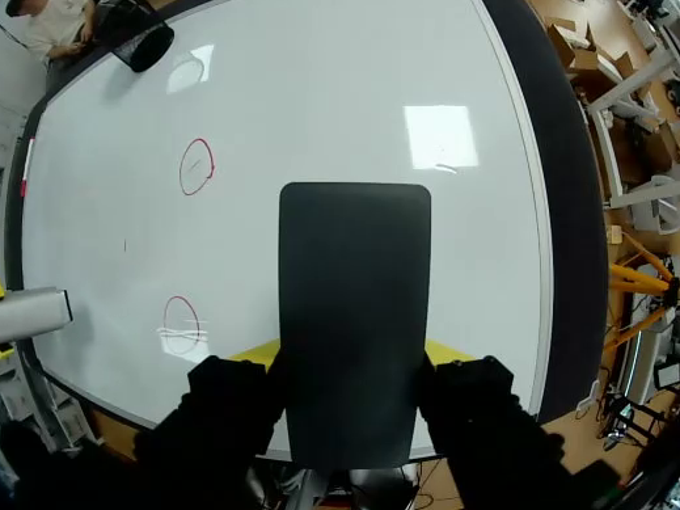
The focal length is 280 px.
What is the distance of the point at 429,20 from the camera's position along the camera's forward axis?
0.217 m

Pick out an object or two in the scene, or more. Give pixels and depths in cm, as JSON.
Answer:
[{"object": "eraser", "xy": [354, 319], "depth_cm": 9.1}]

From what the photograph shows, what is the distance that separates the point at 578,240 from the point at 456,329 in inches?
6.67

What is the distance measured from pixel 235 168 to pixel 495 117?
258 millimetres

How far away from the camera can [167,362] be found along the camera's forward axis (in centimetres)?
24.7

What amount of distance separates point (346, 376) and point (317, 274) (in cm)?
3.9

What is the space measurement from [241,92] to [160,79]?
5.55 inches

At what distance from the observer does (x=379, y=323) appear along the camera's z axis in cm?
9.1

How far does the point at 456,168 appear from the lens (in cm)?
22.0

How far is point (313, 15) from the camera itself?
0.227m

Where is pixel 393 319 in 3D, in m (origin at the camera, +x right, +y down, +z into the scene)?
(0.018, 0.022, 0.090)

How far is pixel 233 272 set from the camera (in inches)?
9.33

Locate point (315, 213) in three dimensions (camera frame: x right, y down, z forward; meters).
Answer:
(-0.008, -0.014, 0.089)

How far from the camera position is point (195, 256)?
24.0 centimetres

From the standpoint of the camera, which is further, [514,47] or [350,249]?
[514,47]

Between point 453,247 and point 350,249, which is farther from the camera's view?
point 453,247

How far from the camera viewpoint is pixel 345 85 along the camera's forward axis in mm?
226

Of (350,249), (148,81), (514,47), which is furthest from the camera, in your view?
(148,81)
